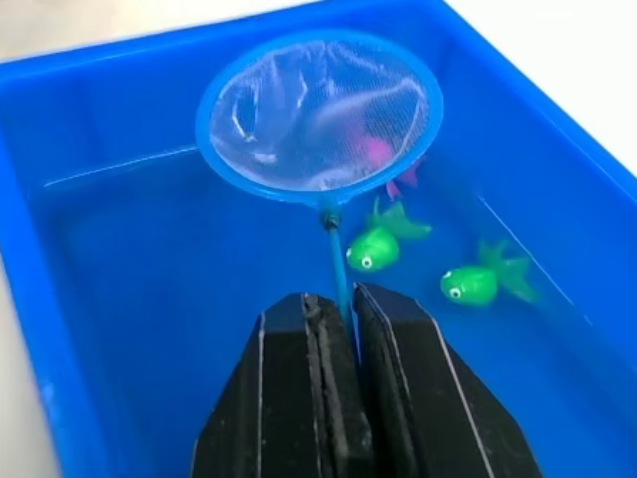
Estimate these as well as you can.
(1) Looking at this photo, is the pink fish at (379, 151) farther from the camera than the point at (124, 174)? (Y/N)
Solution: N
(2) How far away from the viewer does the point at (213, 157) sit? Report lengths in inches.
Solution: 6.5 in
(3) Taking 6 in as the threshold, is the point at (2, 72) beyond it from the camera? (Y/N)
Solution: Y
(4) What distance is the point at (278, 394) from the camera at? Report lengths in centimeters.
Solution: 6.3 cm
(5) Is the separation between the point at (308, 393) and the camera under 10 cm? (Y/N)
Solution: Y
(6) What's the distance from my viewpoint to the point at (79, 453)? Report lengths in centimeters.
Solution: 11.7 cm
